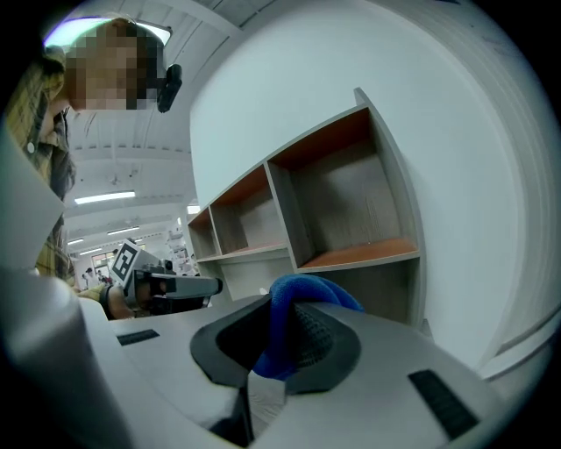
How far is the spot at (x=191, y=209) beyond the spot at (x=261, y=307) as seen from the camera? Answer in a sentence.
The gap is 3.414 m.
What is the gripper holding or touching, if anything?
A blue cloth-like item
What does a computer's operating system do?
It manages the computer's hardware and lets other programs run on it.
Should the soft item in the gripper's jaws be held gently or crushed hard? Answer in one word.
Gently
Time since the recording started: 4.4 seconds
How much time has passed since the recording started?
4.4 seconds have passed since the recording started.
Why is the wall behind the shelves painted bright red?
The wall behind the shelves isn't red; it is a pale white colour.
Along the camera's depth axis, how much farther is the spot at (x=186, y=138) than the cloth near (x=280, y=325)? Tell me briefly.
1.583 m behind.
